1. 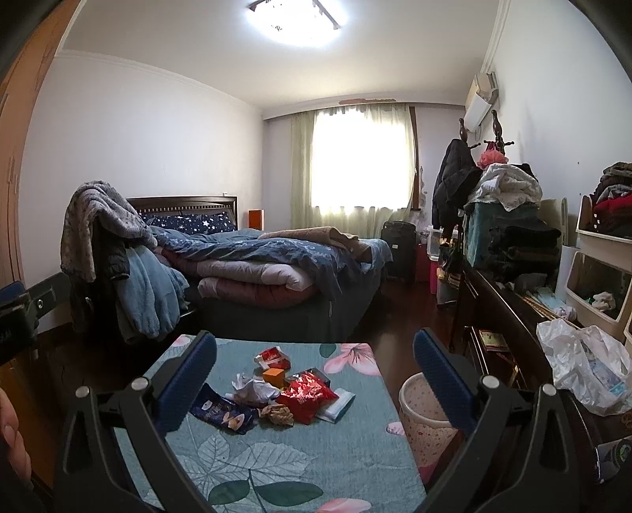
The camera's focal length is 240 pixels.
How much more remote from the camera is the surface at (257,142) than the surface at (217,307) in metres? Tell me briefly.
Roughly 2.6 metres.

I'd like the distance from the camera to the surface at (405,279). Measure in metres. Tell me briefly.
Roughly 2.9 metres from the viewpoint.

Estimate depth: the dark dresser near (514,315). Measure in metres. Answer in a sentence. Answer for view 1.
It's 0.5 metres away.

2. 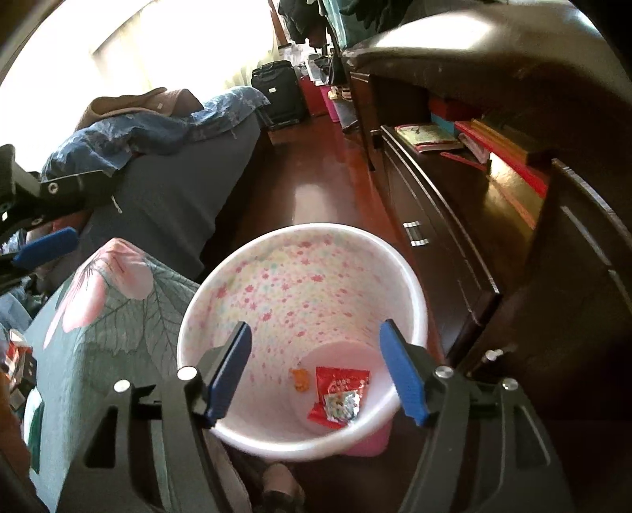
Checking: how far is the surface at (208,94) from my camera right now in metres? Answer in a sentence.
It's 2.2 metres away.

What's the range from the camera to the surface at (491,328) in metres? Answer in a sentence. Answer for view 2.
It's 0.2 metres away.

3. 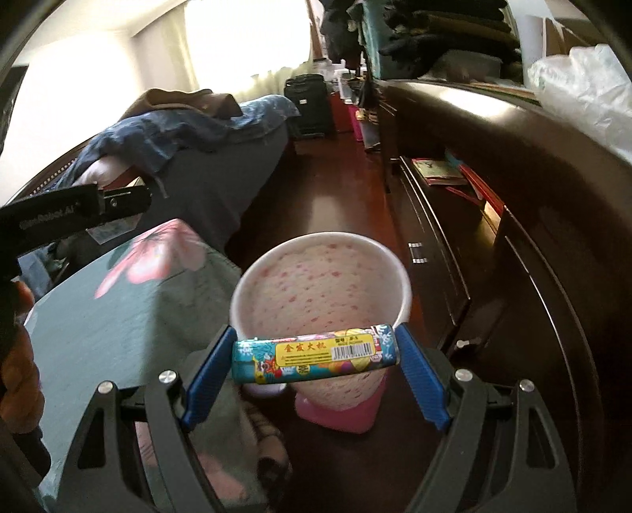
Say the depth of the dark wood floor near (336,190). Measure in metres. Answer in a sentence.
It's about 1.4 metres away.

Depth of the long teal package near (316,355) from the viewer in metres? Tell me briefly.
0.1 metres.

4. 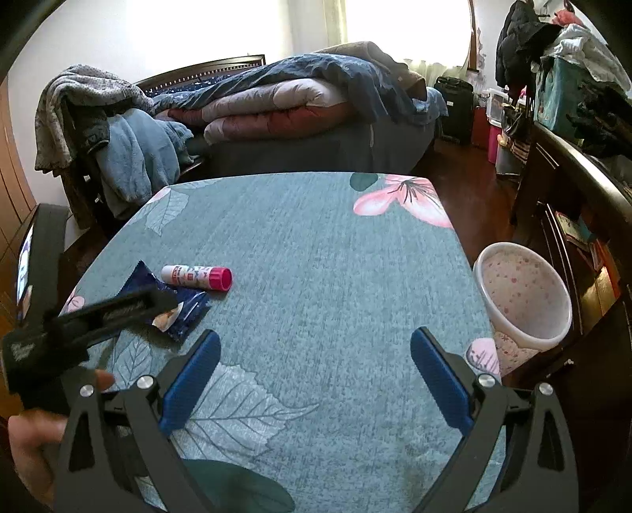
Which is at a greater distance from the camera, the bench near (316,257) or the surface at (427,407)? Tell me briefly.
the bench near (316,257)

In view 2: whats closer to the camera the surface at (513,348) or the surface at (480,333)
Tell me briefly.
The surface at (513,348), by the look of it.

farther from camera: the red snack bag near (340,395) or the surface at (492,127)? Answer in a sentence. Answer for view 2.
The red snack bag near (340,395) is more distant.

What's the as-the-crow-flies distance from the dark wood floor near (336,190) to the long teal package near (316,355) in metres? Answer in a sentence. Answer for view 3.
They're about 1.4 metres apart.

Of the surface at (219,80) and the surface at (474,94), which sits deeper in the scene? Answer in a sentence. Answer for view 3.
The surface at (219,80) sits farther back.

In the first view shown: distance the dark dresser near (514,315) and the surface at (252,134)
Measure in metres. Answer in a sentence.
The distance is about 4.0 metres.

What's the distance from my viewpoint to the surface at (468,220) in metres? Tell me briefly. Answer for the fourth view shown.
1.1 metres from the camera.

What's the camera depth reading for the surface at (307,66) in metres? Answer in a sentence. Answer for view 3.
That's 2.1 metres.

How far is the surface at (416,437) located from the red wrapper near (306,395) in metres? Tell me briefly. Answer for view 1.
Approximately 0.3 metres.

